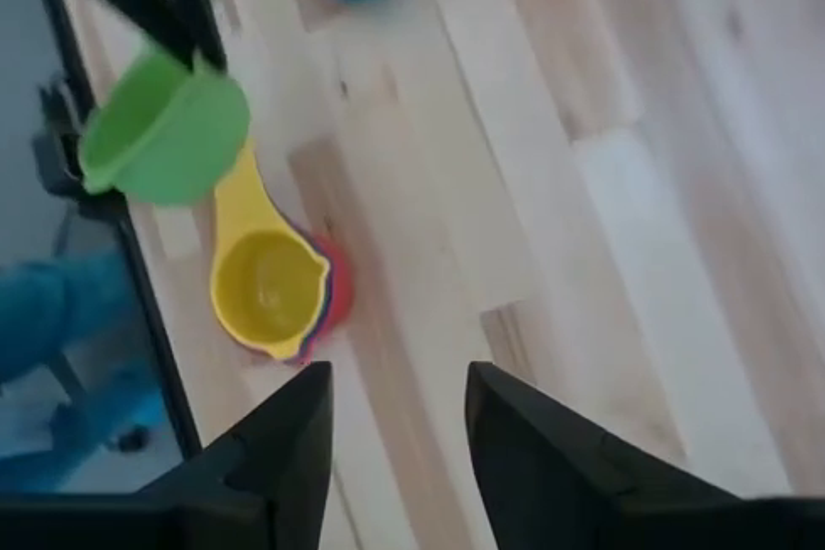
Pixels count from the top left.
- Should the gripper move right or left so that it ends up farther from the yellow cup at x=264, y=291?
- right
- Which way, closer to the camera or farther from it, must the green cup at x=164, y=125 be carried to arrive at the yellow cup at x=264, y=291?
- farther
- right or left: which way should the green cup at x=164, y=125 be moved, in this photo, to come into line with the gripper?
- right
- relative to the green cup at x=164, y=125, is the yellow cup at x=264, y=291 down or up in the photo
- down
